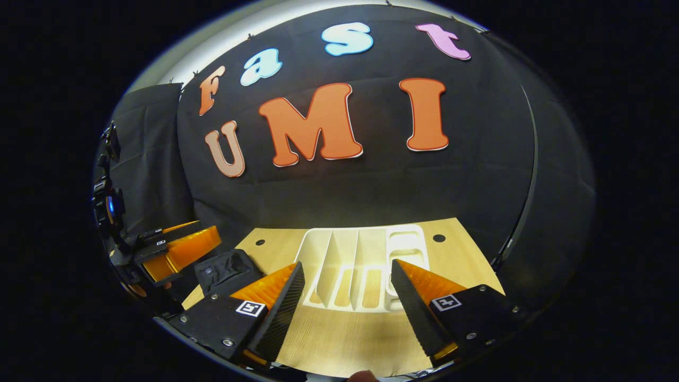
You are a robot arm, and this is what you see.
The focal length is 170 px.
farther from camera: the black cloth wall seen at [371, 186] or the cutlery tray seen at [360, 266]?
black cloth wall
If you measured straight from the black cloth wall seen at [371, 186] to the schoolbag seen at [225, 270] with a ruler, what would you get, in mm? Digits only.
677
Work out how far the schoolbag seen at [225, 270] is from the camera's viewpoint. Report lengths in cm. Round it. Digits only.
48
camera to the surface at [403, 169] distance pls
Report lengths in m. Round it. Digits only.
0.57
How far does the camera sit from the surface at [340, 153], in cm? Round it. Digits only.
58
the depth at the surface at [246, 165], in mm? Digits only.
681
